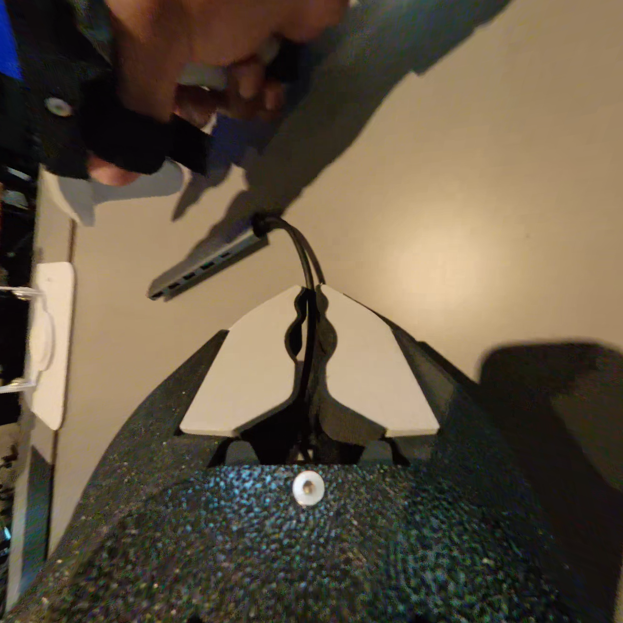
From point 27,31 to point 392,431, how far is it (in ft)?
0.49

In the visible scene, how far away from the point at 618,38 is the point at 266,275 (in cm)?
17.4

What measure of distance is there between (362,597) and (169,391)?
6.2 centimetres

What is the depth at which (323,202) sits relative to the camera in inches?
5.96

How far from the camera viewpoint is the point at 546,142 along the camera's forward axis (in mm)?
100

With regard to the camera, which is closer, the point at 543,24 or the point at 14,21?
the point at 14,21

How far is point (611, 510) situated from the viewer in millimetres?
88

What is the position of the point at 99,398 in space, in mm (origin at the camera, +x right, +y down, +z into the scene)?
(-236, 97, 291)

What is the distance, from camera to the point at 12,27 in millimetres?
73

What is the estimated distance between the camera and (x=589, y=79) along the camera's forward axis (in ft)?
0.31

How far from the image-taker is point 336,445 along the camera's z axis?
0.460 ft

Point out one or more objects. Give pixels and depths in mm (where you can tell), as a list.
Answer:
- tan table (472, 202): 112 mm
- thin black cable (305, 256)
- grey hub (206, 265): 188 mm

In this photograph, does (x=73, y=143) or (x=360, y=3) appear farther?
(x=360, y=3)

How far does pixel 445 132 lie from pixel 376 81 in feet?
0.17

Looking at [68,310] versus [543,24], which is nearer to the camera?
[543,24]

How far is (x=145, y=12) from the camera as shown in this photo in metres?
0.08

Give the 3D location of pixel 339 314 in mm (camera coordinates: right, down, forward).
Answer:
(12, 1, 106)

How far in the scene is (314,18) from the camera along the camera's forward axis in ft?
0.36
